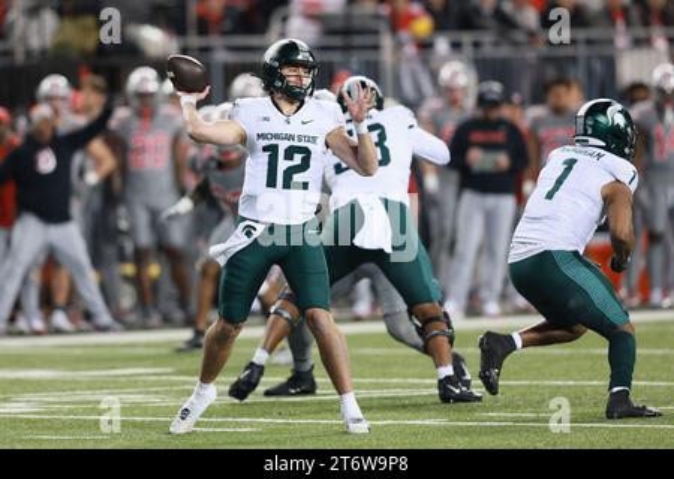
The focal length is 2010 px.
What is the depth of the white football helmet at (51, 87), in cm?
2000.0
